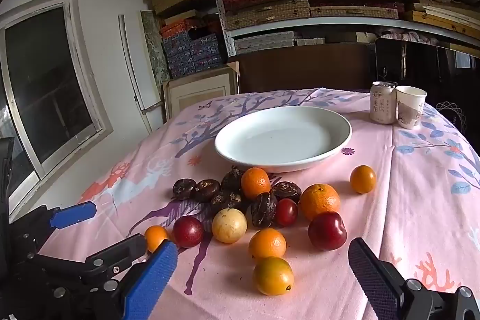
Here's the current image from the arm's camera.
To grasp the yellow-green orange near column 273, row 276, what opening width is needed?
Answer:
Approx. 0.036 m
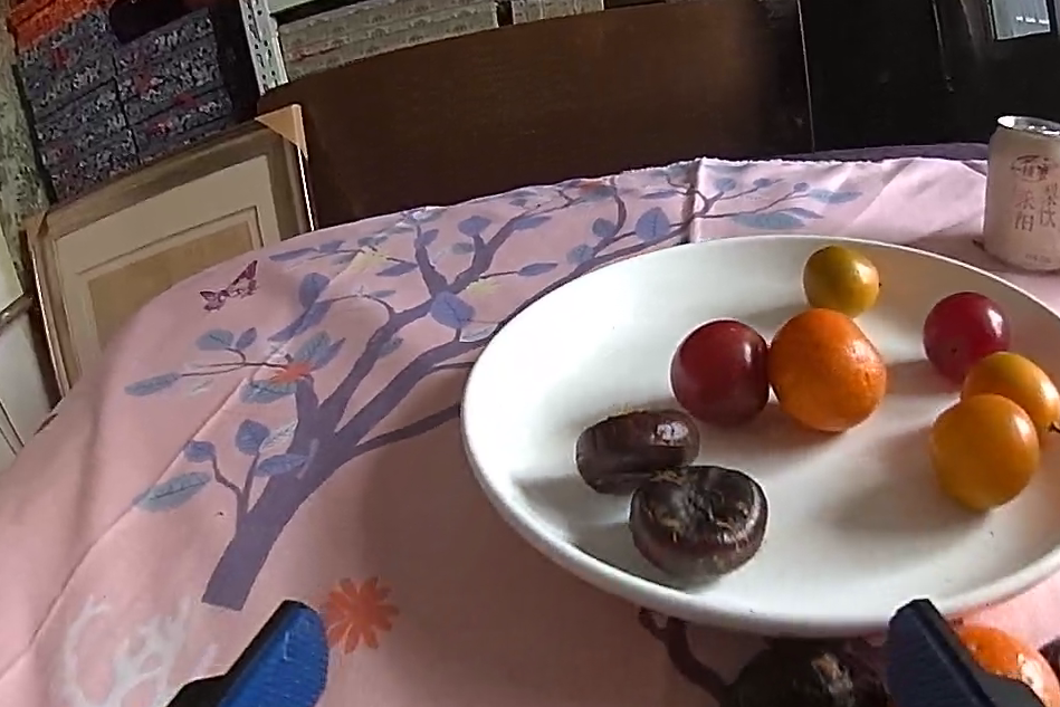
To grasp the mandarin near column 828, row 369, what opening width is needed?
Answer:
Approx. 0.045 m
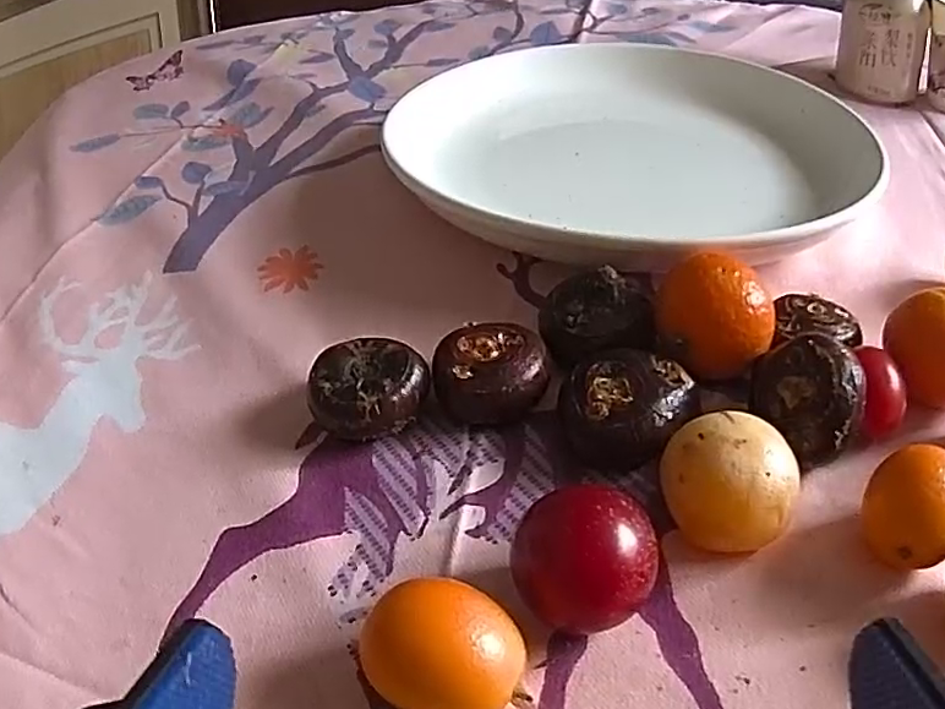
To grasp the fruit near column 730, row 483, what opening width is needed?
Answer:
Approx. 0.040 m
